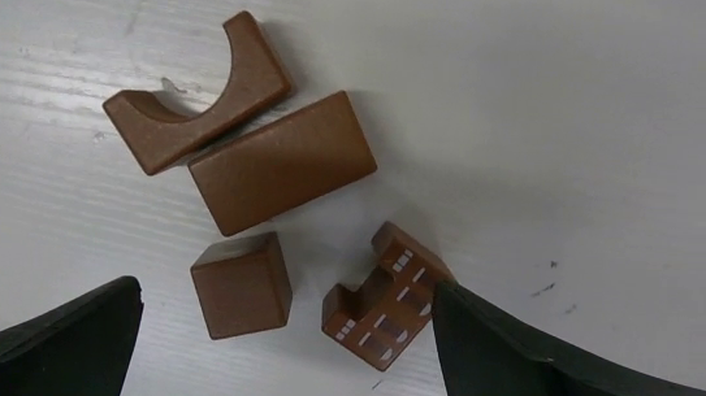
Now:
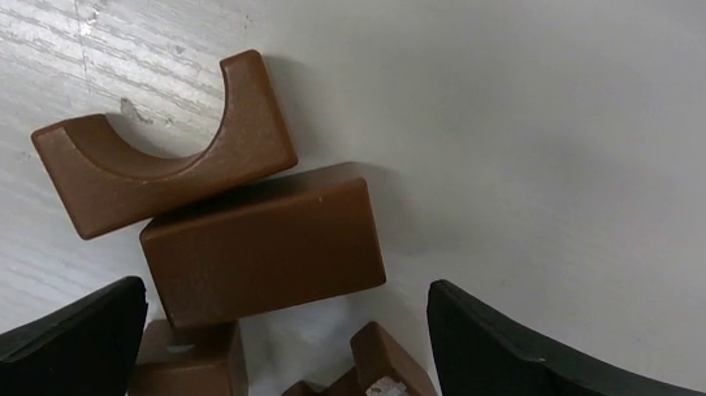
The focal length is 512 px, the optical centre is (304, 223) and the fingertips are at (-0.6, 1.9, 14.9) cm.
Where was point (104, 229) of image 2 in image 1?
[162, 164]
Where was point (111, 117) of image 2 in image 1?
[157, 93]
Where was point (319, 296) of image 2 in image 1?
[327, 188]
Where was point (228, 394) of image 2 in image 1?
[270, 280]
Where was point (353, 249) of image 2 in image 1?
[346, 147]
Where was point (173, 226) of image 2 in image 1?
[211, 154]
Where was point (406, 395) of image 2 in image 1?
[414, 261]
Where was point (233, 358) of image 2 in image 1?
[272, 255]
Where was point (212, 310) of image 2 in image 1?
[248, 213]
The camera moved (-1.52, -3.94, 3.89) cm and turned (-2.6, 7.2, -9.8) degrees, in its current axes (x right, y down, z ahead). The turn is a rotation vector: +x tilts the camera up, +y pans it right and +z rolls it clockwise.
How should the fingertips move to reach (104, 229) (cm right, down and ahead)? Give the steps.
In image 1: (162, 164)
Lens distortion: small
With the camera's turn undone = (162, 164) rotated by (2.6, -7.2, 9.8) degrees = (104, 107)
Shift in y = 107 - 229 = -122 px
Pixels from centre = 107 - 223 = -116 px
Depth = (focal length × move down - pixels from centre × move ahead) / shift = (512 × (-3.94) - (-116) × 3.89) / (-122) = (-2017.28 - (-451.24)) / (-122) = -1566.04 / (-122) = 12.8 cm
Right of the camera = (x - centre x) × depth / focal length = (104 - 304) × 12.8 / 512 = -5.0 cm
Down from the camera = (y - centre y) × depth / focal length = (229 - 223) × 12.8 / 512 = 0.2 cm
Offset = (right, down, depth) - fingertips = (-5.0, 0.2, 12.8) - (-0.6, 1.9, 14.9) = (-4.4, -1.7, -2.1) cm
Is that point where the fingertips would close? no
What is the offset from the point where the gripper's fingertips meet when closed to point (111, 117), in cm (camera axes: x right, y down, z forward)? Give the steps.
In image 1: (157, 93)
Lens distortion: small
With the camera's turn undone = (157, 93) rotated by (2.6, -7.2, 9.8) degrees = (110, 32)
Shift in y = 32 - 117 = -85 px
Pixels from centre = 32 - 223 = -191 px
Depth = (focal length × move down - pixels from centre × move ahead) / shift = (512 × (-3.94) - (-191) × 3.89) / (-85) = (-2017.28 - (-742.99)) / (-85) = -1274.29 / (-85) = 15.0 cm
Right of the camera = (x - centre x) × depth / focal length = (111 - 304) × 15.0 / 512 = -5.7 cm
Down from the camera = (y - centre y) × depth / focal length = (117 - 223) × 15.0 / 512 = -3.1 cm
Offset = (right, down, depth) - fingertips = (-5.7, -3.1, 15.0) - (-0.6, 1.9, 14.9) = (-5.1, -5.0, 0.1) cm
Is that point where the fingertips would close? no
